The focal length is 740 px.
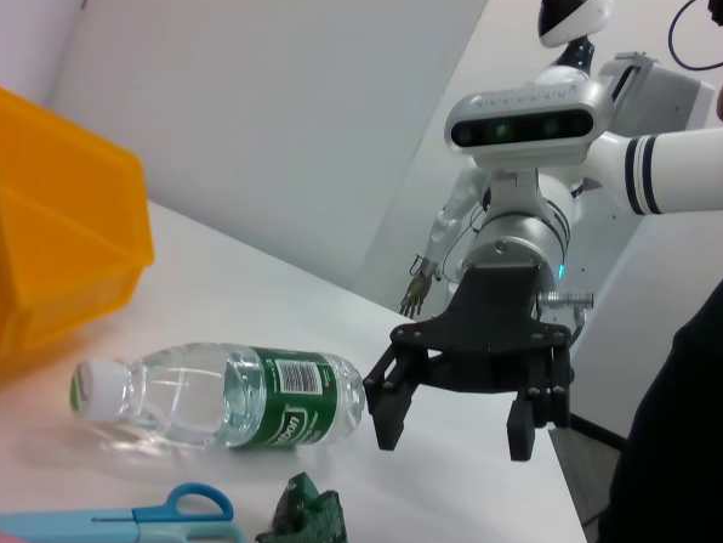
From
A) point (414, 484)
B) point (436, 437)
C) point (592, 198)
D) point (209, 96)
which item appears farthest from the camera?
point (592, 198)

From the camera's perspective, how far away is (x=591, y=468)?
9.009 ft

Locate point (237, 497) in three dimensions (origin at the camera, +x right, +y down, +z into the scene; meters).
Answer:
(-0.068, 0.124, 0.409)

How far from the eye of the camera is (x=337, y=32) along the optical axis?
2.616 ft

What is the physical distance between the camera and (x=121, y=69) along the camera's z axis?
32.48 inches

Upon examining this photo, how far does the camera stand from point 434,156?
2598 millimetres

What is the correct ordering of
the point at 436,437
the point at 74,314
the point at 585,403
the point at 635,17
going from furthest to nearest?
the point at 585,403, the point at 635,17, the point at 436,437, the point at 74,314

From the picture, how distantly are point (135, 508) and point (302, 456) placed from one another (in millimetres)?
133

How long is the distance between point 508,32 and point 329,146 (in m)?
1.83

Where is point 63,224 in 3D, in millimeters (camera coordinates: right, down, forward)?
(-200, -32, 498)

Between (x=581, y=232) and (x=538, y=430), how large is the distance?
1473mm

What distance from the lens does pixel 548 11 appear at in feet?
6.84

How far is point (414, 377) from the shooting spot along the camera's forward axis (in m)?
0.40

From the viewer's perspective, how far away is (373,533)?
433 mm

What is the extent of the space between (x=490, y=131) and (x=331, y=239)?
17.12 inches

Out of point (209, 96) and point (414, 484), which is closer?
point (414, 484)

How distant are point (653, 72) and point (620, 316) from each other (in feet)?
3.61

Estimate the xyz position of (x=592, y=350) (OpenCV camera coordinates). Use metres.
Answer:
(0.881, 0.301, 2.838)

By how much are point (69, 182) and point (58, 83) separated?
15.67 inches

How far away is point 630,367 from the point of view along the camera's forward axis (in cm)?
284.6

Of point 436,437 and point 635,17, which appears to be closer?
point 436,437

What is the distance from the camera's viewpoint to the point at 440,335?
0.39 m
